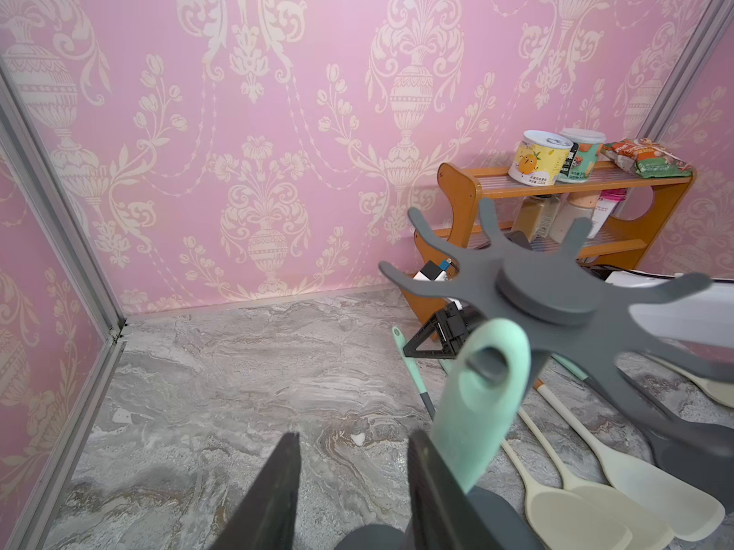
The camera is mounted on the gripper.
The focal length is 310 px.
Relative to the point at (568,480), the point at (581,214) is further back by 18.5 cm.
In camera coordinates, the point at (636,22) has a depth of 59.6 cm.
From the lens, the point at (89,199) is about 49.8 cm away.
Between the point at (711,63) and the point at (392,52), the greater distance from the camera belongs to the point at (711,63).
